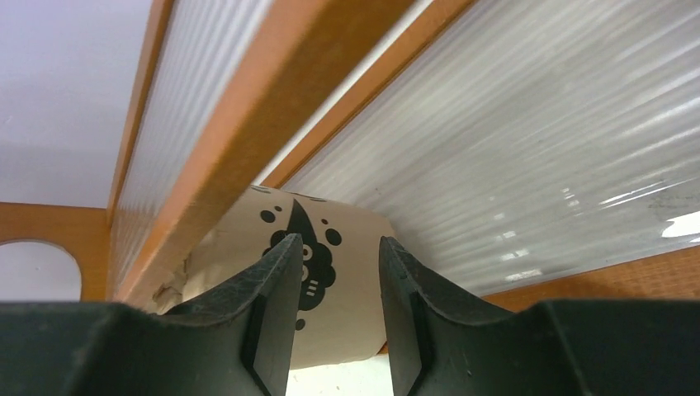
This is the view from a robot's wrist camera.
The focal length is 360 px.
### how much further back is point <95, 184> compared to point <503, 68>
Just about 10.7 inches.

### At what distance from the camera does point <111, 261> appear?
The depth is 14.5 inches.

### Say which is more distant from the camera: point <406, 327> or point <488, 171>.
I'd go with point <488, 171>.

